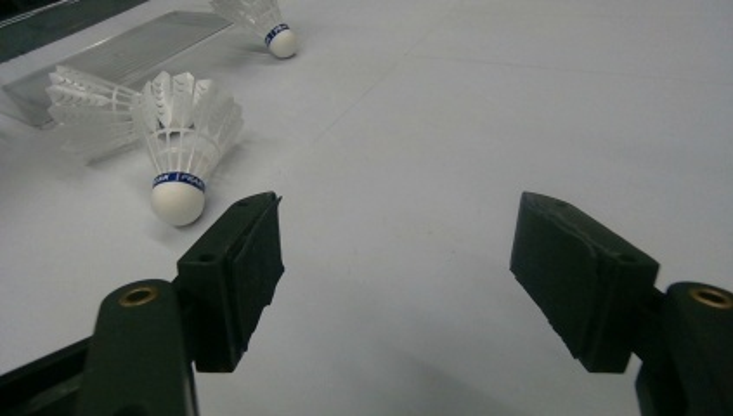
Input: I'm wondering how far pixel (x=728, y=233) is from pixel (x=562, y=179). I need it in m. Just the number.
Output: 0.066
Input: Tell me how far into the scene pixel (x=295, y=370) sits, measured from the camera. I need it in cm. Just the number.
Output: 13.7
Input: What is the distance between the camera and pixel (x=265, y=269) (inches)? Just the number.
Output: 3.5
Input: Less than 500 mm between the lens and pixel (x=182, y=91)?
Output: yep
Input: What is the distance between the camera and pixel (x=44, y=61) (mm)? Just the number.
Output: 447
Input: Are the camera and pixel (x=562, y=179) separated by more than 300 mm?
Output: nope
